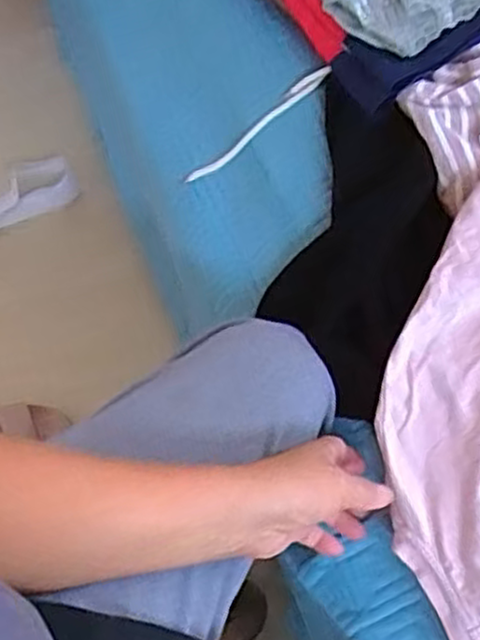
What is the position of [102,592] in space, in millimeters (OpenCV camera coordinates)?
(-81, 163, 437)

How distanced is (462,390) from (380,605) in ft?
0.585

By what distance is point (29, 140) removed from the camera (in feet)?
4.593

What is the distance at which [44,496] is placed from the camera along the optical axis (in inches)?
15.60

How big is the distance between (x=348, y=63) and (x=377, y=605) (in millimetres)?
466

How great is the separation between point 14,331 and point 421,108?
81.8 centimetres

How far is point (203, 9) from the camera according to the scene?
0.958 meters

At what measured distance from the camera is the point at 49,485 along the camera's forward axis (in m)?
0.399

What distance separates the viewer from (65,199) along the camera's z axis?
126.6cm

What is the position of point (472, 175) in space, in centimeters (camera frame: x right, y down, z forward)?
(18.7, -11.5, 58.5)

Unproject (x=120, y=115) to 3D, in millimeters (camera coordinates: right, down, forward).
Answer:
(-187, -324, 1209)

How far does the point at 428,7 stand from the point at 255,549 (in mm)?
467

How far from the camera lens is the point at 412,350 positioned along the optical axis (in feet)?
1.835

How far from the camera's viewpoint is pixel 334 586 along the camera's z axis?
591 mm

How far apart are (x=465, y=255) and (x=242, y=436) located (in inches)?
8.73

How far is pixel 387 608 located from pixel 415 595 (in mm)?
27

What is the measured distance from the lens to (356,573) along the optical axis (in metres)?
0.575

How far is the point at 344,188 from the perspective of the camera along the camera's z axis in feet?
2.110
